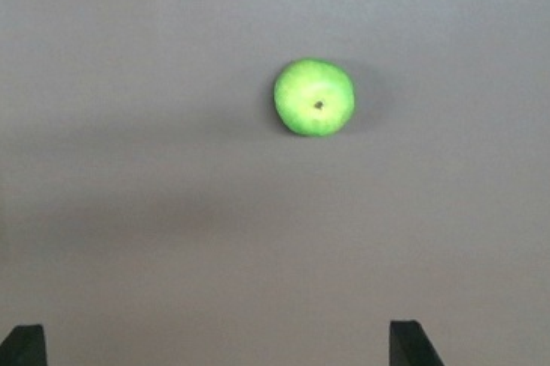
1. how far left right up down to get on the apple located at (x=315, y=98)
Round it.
7 cm to the right, then 4 cm up.
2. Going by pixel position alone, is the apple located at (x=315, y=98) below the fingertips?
No.
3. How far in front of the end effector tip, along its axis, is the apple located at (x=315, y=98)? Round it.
39 cm.
